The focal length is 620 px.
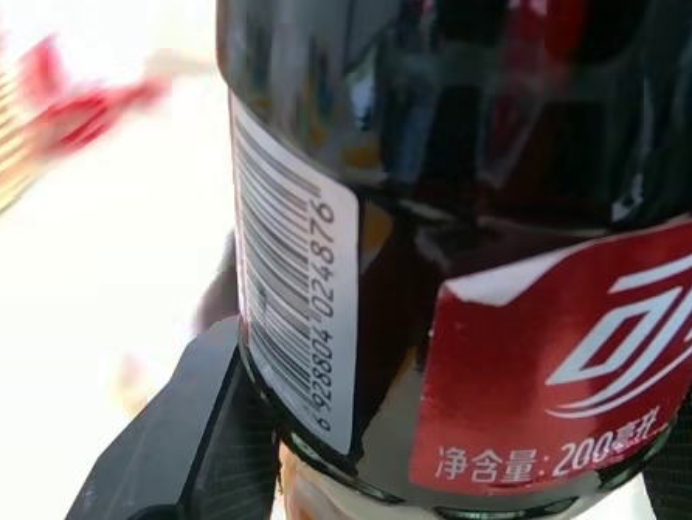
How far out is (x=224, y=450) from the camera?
0.07m

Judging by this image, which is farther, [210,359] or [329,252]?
[210,359]

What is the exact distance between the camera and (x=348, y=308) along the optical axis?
0.05 metres

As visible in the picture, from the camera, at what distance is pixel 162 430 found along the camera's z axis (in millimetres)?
66

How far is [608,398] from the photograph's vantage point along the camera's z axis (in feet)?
0.18

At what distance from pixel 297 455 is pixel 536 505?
0.088ft

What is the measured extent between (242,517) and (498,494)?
3.0 centimetres

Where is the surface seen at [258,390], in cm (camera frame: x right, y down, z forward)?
(-1.0, 1.5, 7.1)

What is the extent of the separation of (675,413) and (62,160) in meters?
0.45

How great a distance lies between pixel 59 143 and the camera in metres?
0.44

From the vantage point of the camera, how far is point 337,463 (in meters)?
0.06

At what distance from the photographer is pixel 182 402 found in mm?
69

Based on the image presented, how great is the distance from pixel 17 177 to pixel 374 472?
38.7 centimetres

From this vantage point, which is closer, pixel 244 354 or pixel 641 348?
pixel 641 348

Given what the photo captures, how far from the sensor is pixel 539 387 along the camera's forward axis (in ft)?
0.17

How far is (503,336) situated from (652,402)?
0.80 inches

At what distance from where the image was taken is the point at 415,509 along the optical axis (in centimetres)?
6.3

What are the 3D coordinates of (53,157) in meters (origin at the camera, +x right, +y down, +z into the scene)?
(-0.203, -0.071, 0.444)

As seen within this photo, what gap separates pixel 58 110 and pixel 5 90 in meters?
0.08

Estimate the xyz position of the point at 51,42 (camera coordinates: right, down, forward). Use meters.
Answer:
(-0.207, -0.154, 0.450)
